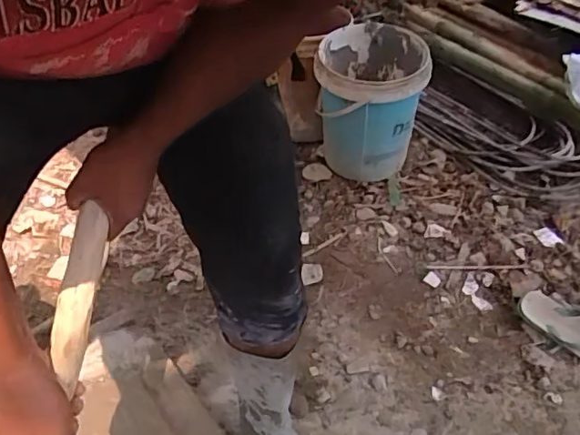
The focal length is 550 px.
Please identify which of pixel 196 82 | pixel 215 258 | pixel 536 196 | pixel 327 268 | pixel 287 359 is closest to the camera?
pixel 196 82

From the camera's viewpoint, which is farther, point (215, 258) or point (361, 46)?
point (361, 46)

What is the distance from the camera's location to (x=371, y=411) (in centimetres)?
111.1

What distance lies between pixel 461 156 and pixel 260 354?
1.074m

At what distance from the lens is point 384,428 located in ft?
3.533

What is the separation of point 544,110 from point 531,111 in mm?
43

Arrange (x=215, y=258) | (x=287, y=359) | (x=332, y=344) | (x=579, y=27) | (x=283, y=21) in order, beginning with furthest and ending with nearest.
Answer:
(x=579, y=27) > (x=332, y=344) > (x=287, y=359) > (x=215, y=258) > (x=283, y=21)

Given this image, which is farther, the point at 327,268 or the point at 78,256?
the point at 327,268

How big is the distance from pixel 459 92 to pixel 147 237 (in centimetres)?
115.4

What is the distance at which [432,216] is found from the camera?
1507 mm

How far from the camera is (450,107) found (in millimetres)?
1831

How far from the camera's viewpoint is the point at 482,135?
67.55 inches

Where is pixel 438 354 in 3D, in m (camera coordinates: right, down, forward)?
(0.329, 0.304, 1.207)

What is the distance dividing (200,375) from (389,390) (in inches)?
15.72

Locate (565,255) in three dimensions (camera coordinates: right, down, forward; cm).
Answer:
(70.2, 9.6, 138.3)

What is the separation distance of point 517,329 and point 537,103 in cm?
85.9

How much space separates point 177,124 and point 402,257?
3.117 feet

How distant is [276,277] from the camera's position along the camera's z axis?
2.201ft

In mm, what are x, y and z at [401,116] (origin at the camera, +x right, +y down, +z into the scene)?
(306, -277, 1502)

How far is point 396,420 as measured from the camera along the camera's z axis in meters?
1.091

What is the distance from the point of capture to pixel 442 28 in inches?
82.31

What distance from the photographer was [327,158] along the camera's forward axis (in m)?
1.689

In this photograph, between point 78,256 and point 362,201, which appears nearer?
point 78,256
